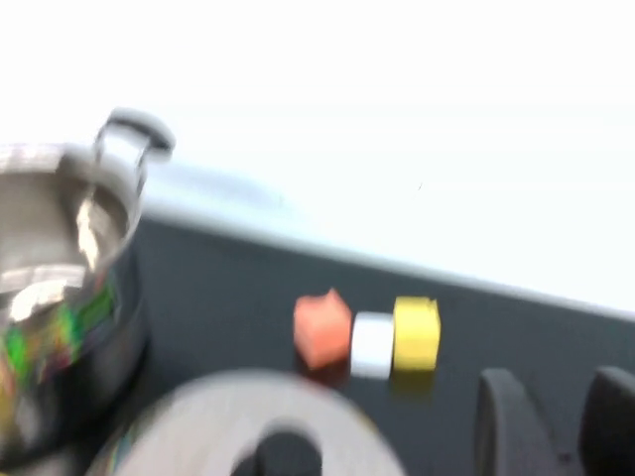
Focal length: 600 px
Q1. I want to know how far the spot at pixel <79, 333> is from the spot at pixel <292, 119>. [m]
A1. 0.296 meters.

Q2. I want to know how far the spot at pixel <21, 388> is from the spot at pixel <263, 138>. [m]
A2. 0.332 meters.

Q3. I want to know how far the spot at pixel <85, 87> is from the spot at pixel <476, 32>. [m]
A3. 0.408 meters.

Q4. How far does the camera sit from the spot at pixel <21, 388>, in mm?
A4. 393 millimeters.

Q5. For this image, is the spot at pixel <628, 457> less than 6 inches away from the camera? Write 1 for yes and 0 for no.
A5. 1

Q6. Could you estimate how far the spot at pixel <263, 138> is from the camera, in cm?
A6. 61.6 centimeters.

